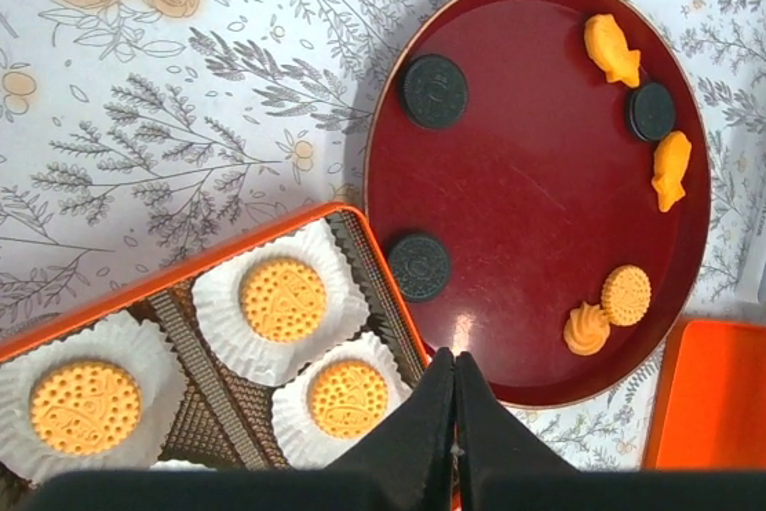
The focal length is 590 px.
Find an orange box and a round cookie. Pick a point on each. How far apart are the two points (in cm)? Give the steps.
Orange box: at (732, 382), depth ≈ 57.1 cm
Round cookie: at (87, 400), depth ≈ 29.6 cm
Offset in the image plane ≈ 44.9 cm
Depth offset = 57.1 − 29.6 = 27.5 cm
Distance = √(offset in the image plane² + depth offset²) = √(44.9² + 27.5²) = 52.7 cm
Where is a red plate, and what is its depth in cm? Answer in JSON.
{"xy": [521, 183], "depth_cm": 42.8}
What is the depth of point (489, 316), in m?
0.425
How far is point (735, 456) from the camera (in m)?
0.585
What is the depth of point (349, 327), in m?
0.358
